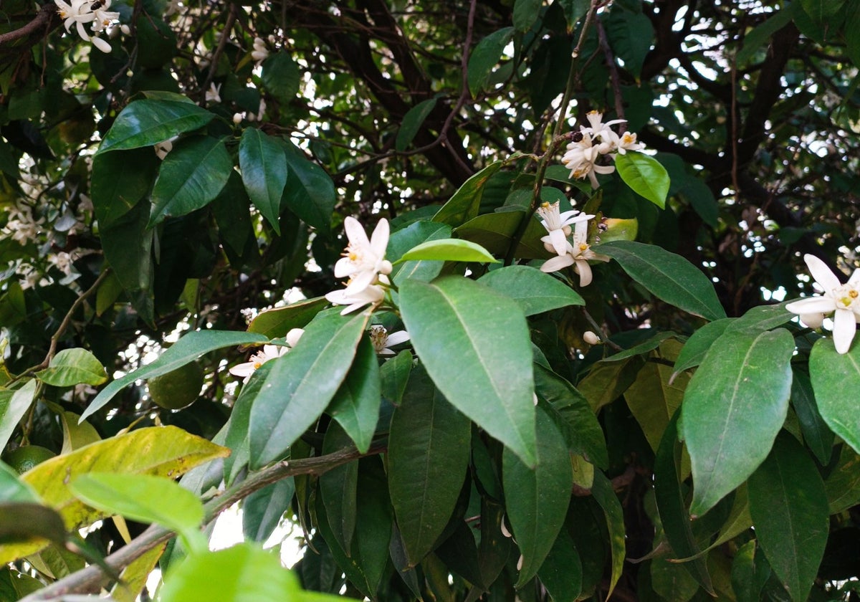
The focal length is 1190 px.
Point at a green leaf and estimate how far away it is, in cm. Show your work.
Pixel: (426, 464)
Edge pixels: (417, 563), (426, 374)
Size in the image = sqrt((426 - 417)^2 + (563 - 374)^2) = 189 px
True size: about 9.1 cm
Distance = focal length * true size / size in the image = 1190 * 9.1 / 189 = 57.3 cm
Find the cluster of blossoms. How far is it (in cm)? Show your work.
Pixel: (565, 244)
Edge pixels: (550, 203), (588, 284)
Size in the image = sqrt((588 - 550)^2 + (284 - 203)^2) = 89 px
True size: about 5.2 cm
Distance = focal length * true size / size in the image = 1190 * 5.2 / 89 = 69.5 cm
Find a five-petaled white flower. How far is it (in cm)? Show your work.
Pixel: (362, 256)
Edge pixels: (353, 296), (380, 219)
Size in the image = sqrt((380 - 353)^2 + (296 - 219)^2) = 82 px
True size: about 3.9 cm
Distance = focal length * true size / size in the image = 1190 * 3.9 / 82 = 56.6 cm
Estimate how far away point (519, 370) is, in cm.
47.4
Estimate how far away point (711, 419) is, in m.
0.53
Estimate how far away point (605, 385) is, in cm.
70.0
